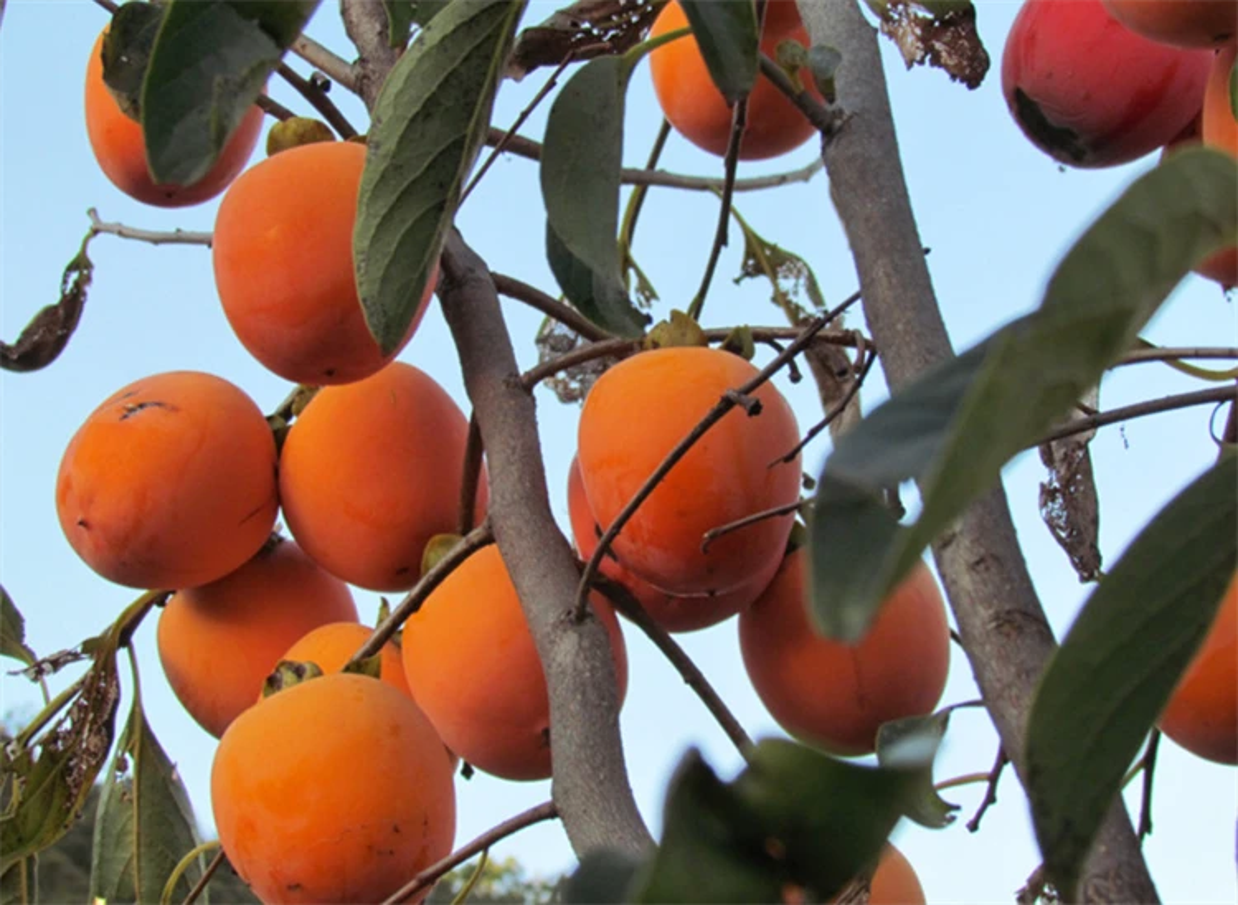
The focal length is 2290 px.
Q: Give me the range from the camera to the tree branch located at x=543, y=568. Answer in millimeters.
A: 618
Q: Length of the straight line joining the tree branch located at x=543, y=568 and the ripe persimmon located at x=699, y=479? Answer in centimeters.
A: 5.3
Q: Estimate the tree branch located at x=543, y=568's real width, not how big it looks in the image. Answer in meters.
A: 0.016
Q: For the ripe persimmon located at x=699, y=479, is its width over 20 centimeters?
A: No.
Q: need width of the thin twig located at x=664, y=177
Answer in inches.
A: 0.2
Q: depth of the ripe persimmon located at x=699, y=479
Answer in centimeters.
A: 63.9
